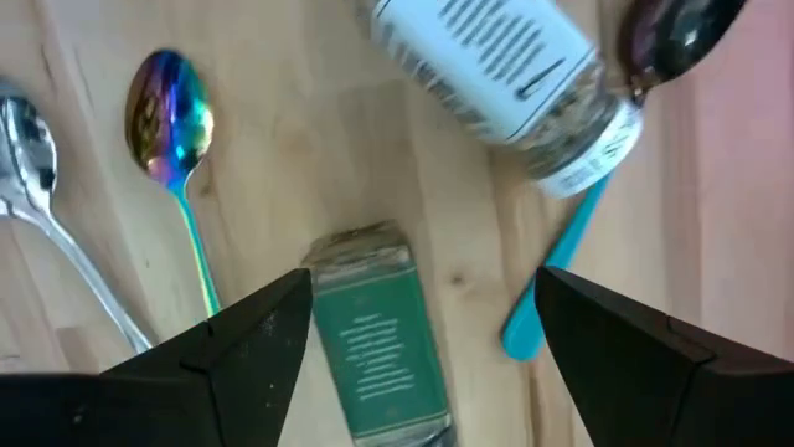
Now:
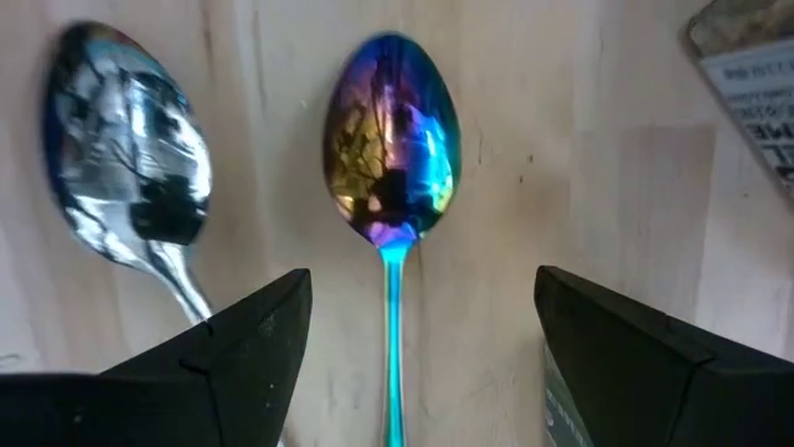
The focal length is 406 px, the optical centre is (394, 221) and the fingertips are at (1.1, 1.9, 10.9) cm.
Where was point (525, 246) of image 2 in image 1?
[286, 180]
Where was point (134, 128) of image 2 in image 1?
[10, 132]
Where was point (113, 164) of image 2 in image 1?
out of view
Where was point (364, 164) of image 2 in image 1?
[158, 138]
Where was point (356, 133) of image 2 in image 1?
[152, 117]
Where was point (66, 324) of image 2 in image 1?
out of view
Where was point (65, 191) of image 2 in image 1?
out of view
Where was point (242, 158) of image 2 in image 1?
[87, 143]
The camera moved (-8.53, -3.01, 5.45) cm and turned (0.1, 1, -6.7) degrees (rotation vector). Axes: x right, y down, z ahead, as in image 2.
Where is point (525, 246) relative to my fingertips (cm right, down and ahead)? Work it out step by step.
Same point in image 1: (286, 180)
Lens distortion: small
With the camera's turn undone = (286, 180) rotated by (-0.1, -1, 6.7) degrees = (284, 168)
Parallax in x = 284 - 525 = -241 px
Pixels from centre = 284 - 394 = -110 px
Depth = (focal length · move right - pixels from centre · move ahead) / parallax = (406 · (-8.53) - (-110) · 5.45) / (-241) = (-3463.18 - (-599.5)) / (-241) = -2863.68 / (-241) = 11.9 cm
Right of the camera = (x - centre x) · depth / focal length = (525 - 394) · 11.9 / 406 = 3.8 cm
Down from the camera = (y - centre y) · depth / focal length = (246 - 221) · 11.9 / 406 = 0.7 cm
From the fingertips = (right, down, depth) - fingertips = (3.8, 0.7, 11.9) - (1.1, 1.9, 10.9) = (2.7, -1.2, 1.0) cm
Is that point where the fingertips would close? maybe
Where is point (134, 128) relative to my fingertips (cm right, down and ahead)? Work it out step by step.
Same point in image 1: (10, 132)
Lens distortion: small
With the camera's turn undone = (10, 132) rotated by (-0.1, -1, 6.7) degrees = (10, 86)
Parallax in x = 10 - 134 = -124 px
Pixels from centre = 10 - 394 = -384 px
Depth = (focal length · move right - pixels from centre · move ahead) / parallax = (406 · (-8.53) - (-384) · 5.45) / (-124) = (-3463.18 - (-2092.8)) / (-124) = -1370.38 / (-124) = 11.1 cm
Right of the camera = (x - centre x) · depth / focal length = (134 - 394) · 11.1 / 406 = -7.1 cm
Down from the camera = (y - centre y) · depth / focal length = (128 - 221) · 11.1 / 406 = -2.5 cm
From the fingertips = (right, down, depth) - fingertips = (-7.1, -2.5, 11.1) - (1.1, 1.9, 10.9) = (-8.2, -4.4, 0.2) cm
Is that point where the fingertips would close? no
